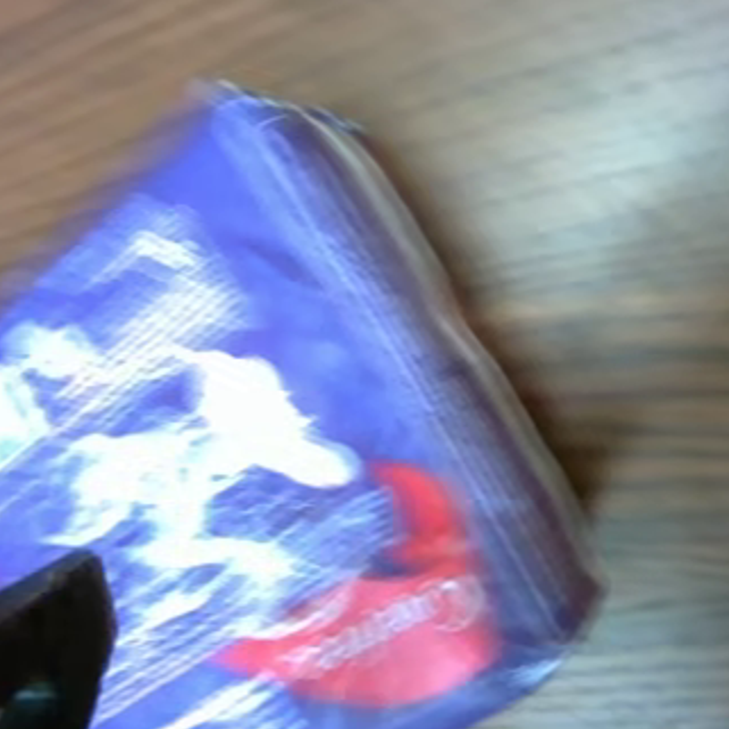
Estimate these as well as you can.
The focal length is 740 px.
**Question:** whats the distance to the purple packet seen at (225, 414) from the gripper fingers
**Answer:** About 2.5 in straight-line.

